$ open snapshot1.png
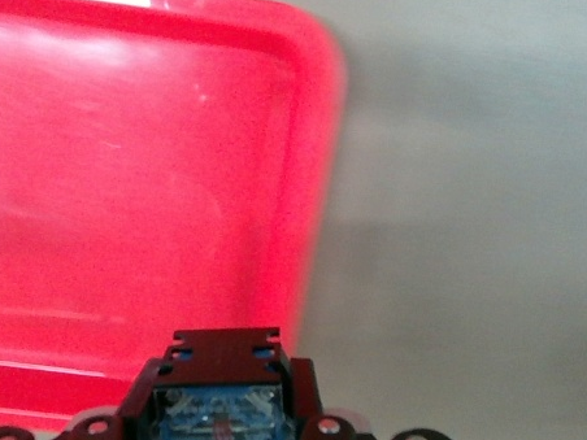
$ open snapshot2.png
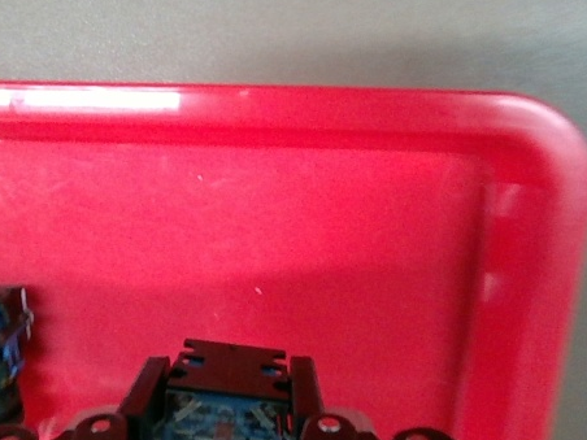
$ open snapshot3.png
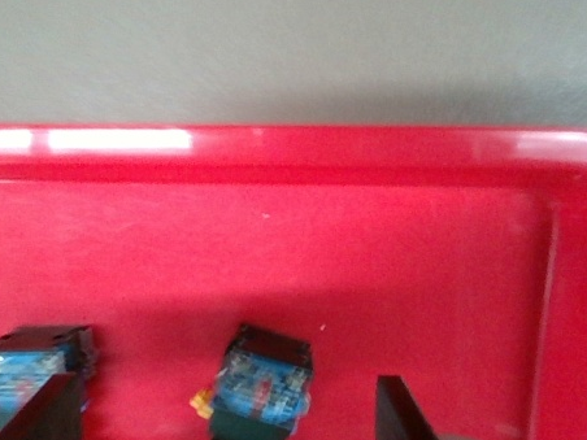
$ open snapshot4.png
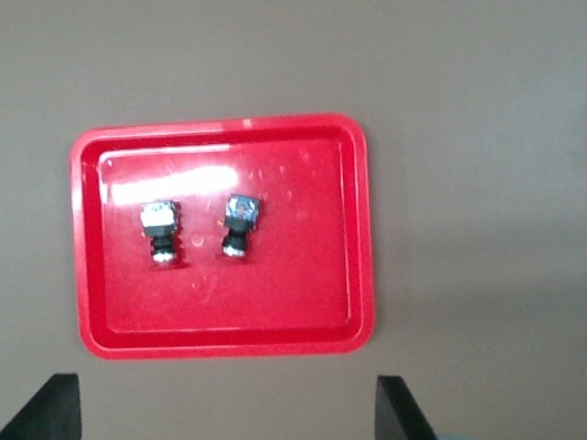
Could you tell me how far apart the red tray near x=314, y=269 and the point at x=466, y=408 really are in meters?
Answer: About 0.238 metres
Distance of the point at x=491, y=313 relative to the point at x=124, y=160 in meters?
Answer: About 0.462 metres
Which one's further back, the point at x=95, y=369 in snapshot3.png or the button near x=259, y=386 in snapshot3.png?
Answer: The point at x=95, y=369 in snapshot3.png
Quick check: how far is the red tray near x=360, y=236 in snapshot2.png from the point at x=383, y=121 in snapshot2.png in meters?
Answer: About 0.058 metres
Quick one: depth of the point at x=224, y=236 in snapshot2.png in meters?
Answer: About 0.208 metres
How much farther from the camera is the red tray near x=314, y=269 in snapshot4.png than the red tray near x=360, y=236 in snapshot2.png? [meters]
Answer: 0.378 metres
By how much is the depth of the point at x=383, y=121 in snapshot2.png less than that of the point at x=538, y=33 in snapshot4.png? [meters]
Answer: 0.416 metres
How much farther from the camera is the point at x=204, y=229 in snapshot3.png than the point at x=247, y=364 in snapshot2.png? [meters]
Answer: 0.060 metres
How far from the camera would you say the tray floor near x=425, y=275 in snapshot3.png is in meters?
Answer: About 0.212 metres
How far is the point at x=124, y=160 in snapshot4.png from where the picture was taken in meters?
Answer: About 0.582 metres
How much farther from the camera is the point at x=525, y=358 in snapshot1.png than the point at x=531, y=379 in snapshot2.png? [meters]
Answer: 0.155 metres
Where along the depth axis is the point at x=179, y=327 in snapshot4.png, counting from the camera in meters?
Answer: About 0.588 metres
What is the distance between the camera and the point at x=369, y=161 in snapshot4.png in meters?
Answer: About 0.586 metres
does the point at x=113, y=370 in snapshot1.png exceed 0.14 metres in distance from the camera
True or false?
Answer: True
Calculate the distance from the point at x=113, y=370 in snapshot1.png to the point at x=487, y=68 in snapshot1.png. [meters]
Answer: About 0.293 metres
